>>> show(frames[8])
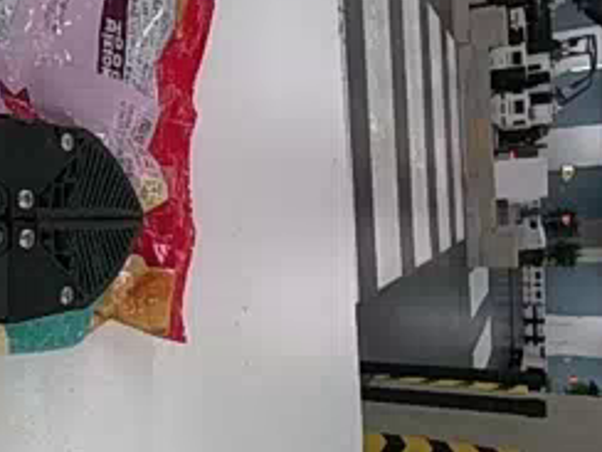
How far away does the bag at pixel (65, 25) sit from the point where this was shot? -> ~0.22m
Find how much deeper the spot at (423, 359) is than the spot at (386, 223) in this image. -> ~0.78m
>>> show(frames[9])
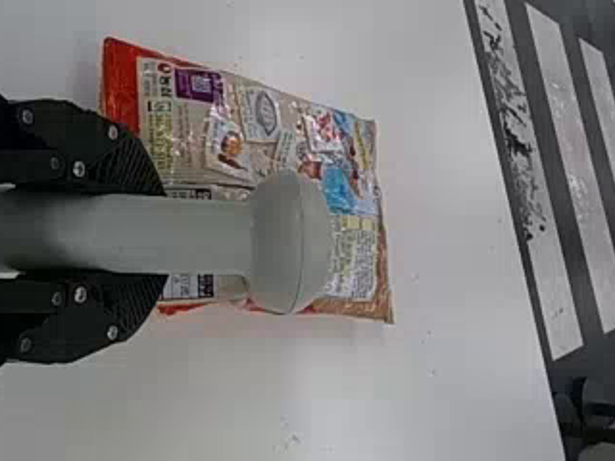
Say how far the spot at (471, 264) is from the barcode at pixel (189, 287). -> ~0.34m
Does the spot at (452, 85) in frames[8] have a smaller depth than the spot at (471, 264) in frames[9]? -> nope
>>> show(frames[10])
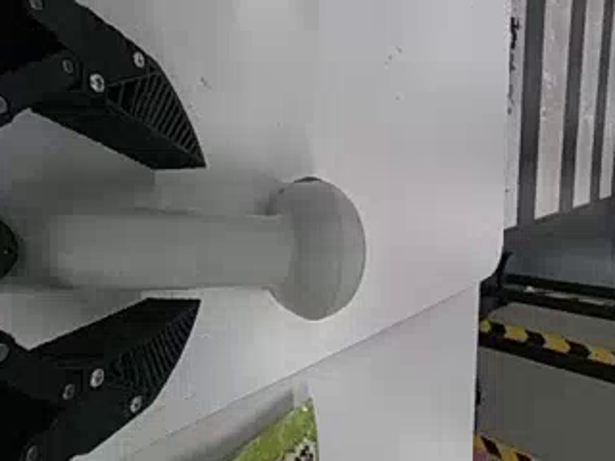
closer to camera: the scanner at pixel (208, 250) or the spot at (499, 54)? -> the scanner at pixel (208, 250)
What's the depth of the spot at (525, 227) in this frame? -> ~2.62m
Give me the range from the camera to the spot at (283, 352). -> ~0.26m
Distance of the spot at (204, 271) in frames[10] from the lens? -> ~0.19m
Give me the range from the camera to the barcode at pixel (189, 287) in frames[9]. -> ~0.23m
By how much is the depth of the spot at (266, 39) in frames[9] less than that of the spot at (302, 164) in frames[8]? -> 0.10m
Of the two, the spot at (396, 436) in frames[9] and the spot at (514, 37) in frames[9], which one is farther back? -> the spot at (514, 37) in frames[9]
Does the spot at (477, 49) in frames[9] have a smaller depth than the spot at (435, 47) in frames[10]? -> nope
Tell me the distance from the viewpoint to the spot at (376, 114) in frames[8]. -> ~3.21m
